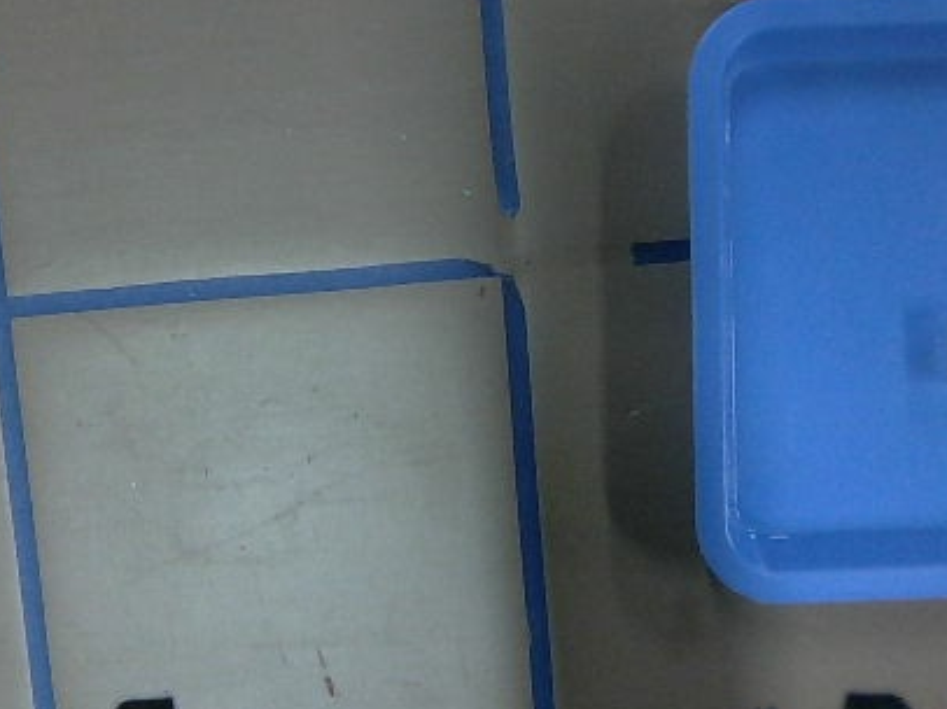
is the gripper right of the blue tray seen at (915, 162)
No
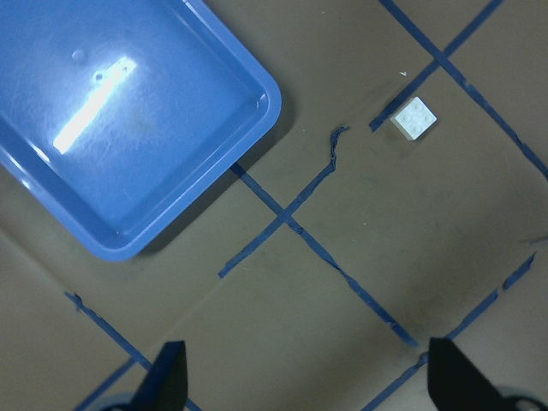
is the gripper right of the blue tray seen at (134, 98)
Yes
